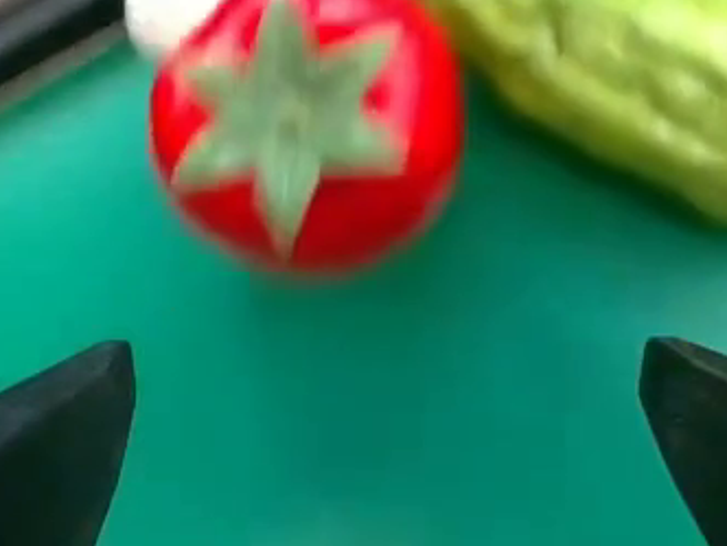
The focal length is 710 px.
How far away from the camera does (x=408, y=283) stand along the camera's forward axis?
190 millimetres

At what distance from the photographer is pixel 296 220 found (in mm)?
133

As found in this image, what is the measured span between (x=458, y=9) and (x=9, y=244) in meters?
0.15

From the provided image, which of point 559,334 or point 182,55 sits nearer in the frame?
point 182,55

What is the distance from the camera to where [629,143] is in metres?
0.15

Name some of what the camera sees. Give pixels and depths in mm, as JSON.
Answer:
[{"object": "red tomato", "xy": [303, 112], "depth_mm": 137}, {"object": "green vegetable", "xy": [671, 60], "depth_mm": 143}]

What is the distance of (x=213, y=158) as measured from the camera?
0.14m

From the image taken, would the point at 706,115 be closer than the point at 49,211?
Yes

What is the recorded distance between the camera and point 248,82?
139 millimetres

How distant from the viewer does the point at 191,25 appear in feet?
0.57

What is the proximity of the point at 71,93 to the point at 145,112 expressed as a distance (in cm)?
2.9

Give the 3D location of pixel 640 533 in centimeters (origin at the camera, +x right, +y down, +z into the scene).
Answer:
(6.4, 6.0, 16.9)

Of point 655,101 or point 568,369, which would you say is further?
point 568,369

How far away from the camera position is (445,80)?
0.481 feet

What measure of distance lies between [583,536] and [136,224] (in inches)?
5.79

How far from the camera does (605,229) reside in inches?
7.13

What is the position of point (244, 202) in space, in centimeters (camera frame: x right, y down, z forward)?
(-2.3, -1.4, 13.8)

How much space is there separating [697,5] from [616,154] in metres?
0.03
